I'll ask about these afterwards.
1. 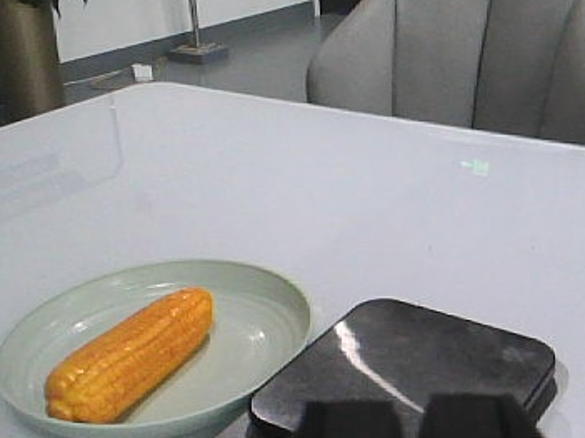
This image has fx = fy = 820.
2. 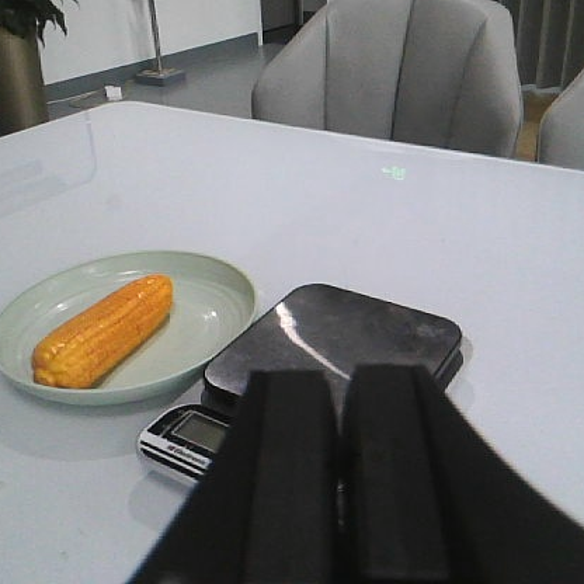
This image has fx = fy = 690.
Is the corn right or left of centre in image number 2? left
